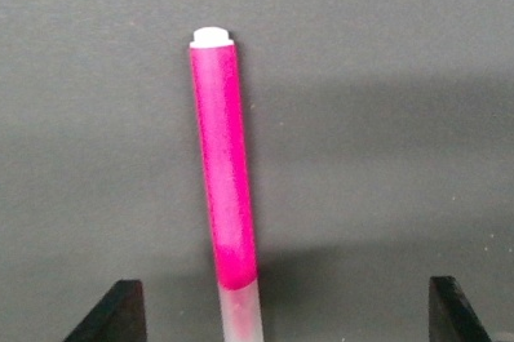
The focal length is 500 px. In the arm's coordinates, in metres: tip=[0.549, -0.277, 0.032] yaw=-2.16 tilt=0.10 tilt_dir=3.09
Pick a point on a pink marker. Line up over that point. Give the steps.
Pink marker: pixel (215, 65)
Going straight down, the gripper lands at: (290, 263)
Gap right in the picture ≈ -0.024 m
Gap up in the picture ≈ 0.080 m
Picture right, in the arm's axes = (cos(yaw), sin(yaw)) = (cos(-2.16), sin(-2.16)) = (-0.556, -0.831)
Picture up, in the arm's axes = (-sin(yaw), cos(yaw)) = (0.831, -0.556)
Move = gap right × picture right + gap up × picture up = -0.024 × (-0.556, -0.831) + 0.080 × (0.831, -0.556) = (0.080, -0.025) m
Target = tip + move = (0.549, -0.277) + (0.080, -0.025) = (0.629, -0.302) m
Distance to move = √(0.080² + (-0.025)²) = 0.084 m
Lined up before the move (within 0.02 m)? 0.084 ≥ 0.02, so no
